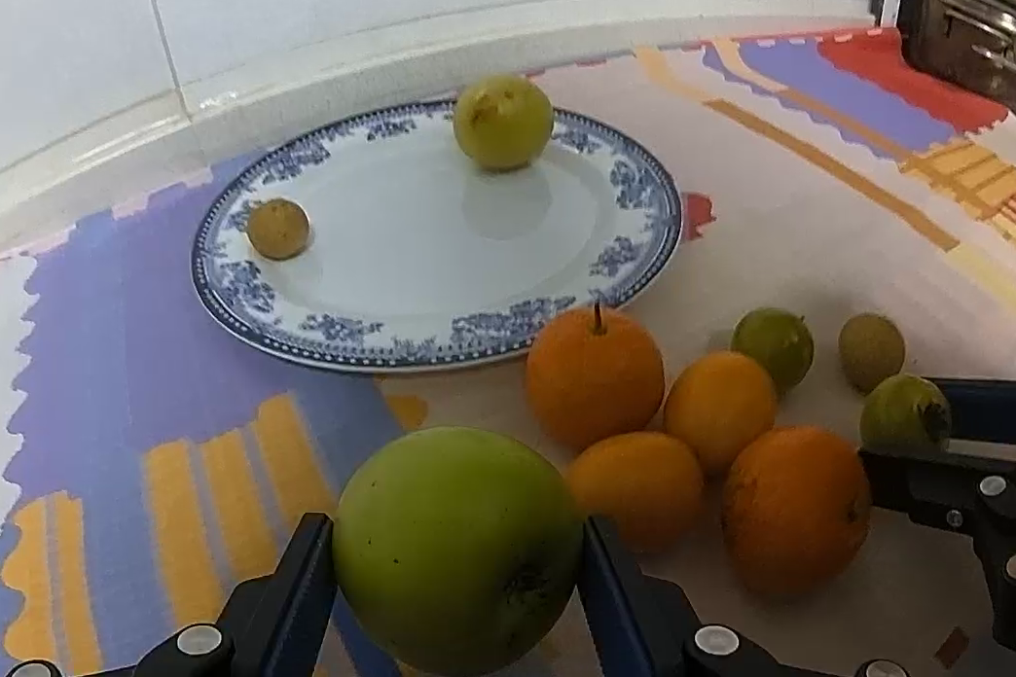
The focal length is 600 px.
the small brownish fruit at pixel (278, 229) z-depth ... 23.9cm
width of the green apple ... 4.5cm
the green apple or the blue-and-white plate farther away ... the blue-and-white plate
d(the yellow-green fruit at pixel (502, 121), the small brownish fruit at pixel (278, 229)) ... 11.3cm
